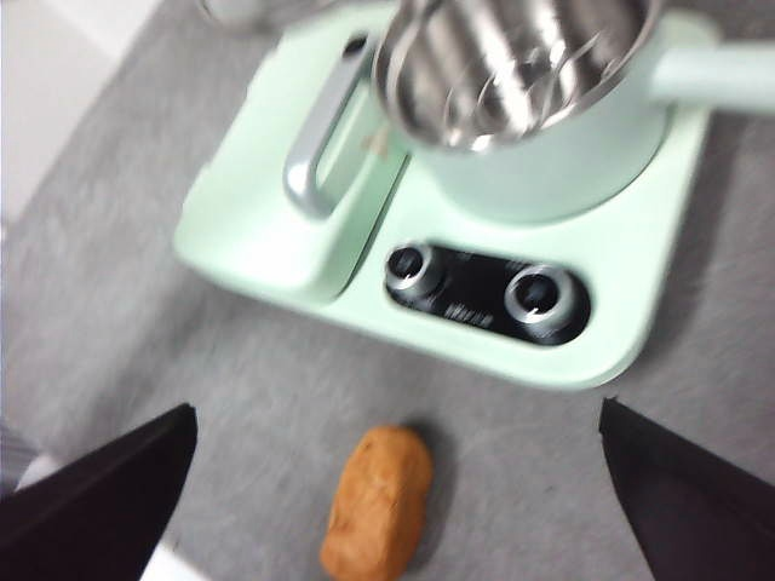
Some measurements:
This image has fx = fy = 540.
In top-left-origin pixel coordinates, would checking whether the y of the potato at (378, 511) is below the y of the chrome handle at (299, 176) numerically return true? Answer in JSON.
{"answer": "no"}
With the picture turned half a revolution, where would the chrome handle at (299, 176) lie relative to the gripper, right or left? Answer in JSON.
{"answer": "right"}
